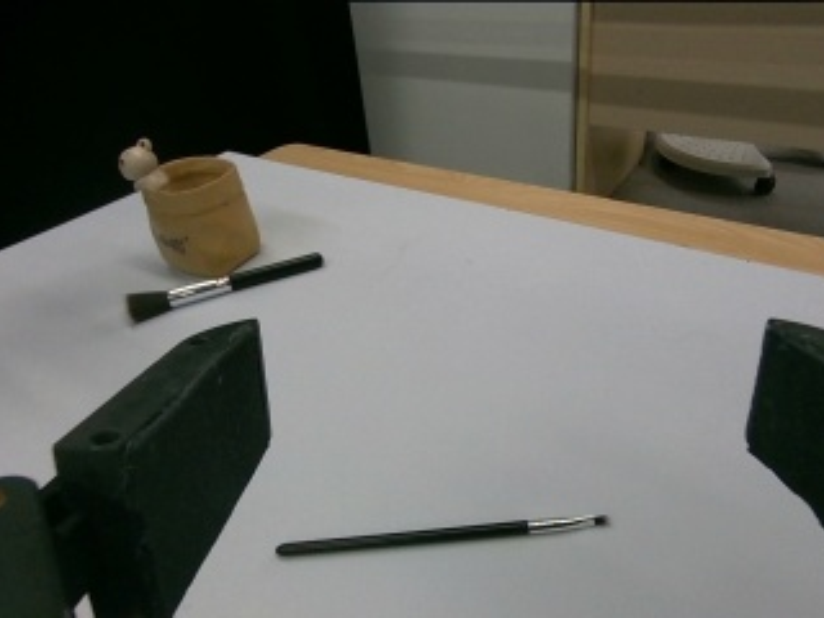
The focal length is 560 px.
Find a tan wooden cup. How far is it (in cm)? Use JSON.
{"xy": [202, 222], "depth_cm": 42.4}
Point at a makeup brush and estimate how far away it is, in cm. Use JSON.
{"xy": [150, 302], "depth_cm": 41.0}
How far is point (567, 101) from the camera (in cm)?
149.3
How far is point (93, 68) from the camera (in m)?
1.039
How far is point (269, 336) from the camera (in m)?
0.384
